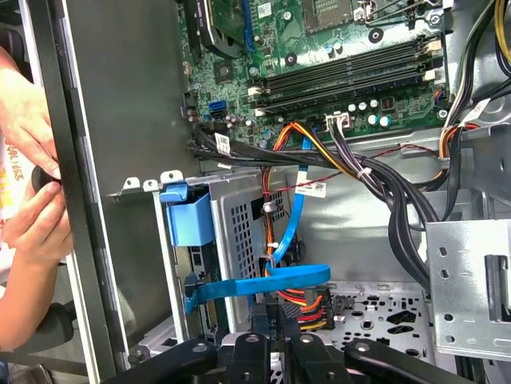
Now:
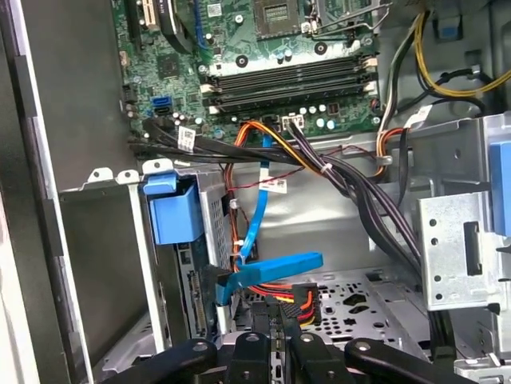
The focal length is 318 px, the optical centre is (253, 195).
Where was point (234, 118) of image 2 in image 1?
[280, 119]
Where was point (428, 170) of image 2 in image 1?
[483, 180]
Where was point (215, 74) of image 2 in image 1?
[265, 75]
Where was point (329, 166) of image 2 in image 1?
[367, 170]
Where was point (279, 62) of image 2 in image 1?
[329, 55]
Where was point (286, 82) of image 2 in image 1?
[334, 77]
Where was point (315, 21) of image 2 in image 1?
[369, 5]
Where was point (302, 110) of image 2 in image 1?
[350, 106]
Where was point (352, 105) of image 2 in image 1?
[413, 97]
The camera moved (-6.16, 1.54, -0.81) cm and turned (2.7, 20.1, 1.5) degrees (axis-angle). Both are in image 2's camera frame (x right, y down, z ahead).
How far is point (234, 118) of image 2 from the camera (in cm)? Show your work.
In image 1: (280, 119)
Lens distortion: small
With the camera's turn undone = (280, 119) rotated by (-2.7, -20.1, -1.5) degrees = (165, 133)
Parallax in x = 165 - 234 = -69 px
Pixels from centre = 165 - 253 = -88 px
Depth = (focal length · move right - pixels from centre · move ahead) / parallax = (318 · (-6.16) - (-88) · (-0.81)) / (-69) = (-1958.88 - 71.28) / (-69) = -2030.16 / (-69) = 29.4 cm
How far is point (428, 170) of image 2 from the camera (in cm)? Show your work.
In image 1: (483, 180)
Lens distortion: small
With the camera's turn undone = (483, 180) rotated by (-2.7, -20.1, -1.5) degrees = (342, 193)
Parallax in x = 342 - 428 = -86 px
Pixels from centre = 342 - 253 = 89 px
Depth = (focal length · move right - pixels from centre · move ahead) / parallax = (318 · (-6.16) - 89 · (-0.81)) / (-86) = (-1958.88 - (-72.09)) / (-86) = -1886.79 / (-86) = 21.9 cm
